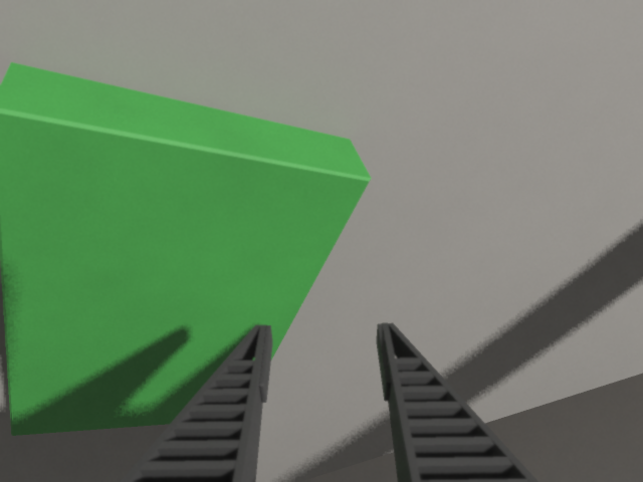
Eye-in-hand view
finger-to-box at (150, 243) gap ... 60 mm.
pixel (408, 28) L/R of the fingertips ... Right.
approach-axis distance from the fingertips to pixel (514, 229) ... 99 mm.
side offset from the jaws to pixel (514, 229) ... 95 mm to the right.
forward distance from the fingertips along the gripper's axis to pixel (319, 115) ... 61 mm.
